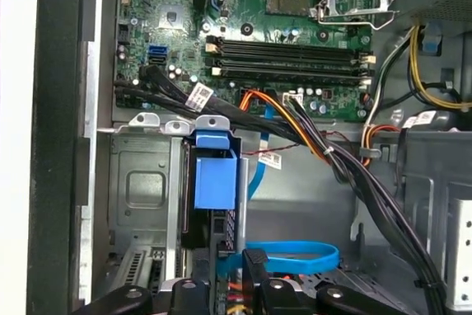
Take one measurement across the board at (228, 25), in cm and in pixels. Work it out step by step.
True size ≈ 24.3 cm
Edge pixels: (118, 22), (369, 29)
Size in the image = √((369 - 118)² + (29 - 22)²) = 251 px
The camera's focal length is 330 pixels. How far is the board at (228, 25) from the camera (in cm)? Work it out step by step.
Distance = focal length · true size / size in the image = 330 · 24.3 / 251 = 31.9 cm
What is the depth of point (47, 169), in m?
0.145
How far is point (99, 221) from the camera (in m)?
0.266
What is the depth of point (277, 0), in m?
0.313
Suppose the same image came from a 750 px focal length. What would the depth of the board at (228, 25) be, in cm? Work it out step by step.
Distance = focal length · true size / size in the image = 750 · 24.3 / 251 = 72.6 cm
